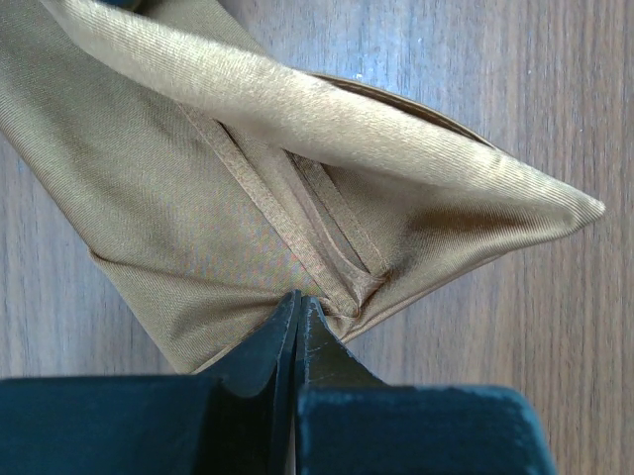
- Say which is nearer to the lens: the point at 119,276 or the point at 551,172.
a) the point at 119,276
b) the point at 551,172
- a
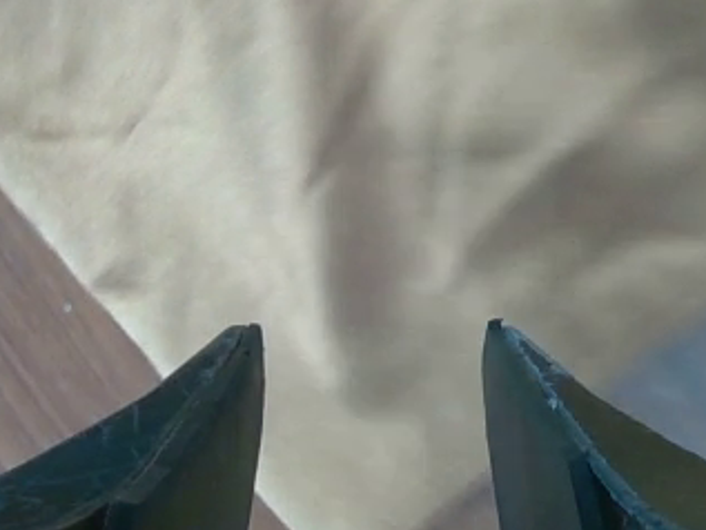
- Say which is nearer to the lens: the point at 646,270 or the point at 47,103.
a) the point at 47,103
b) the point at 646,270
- b
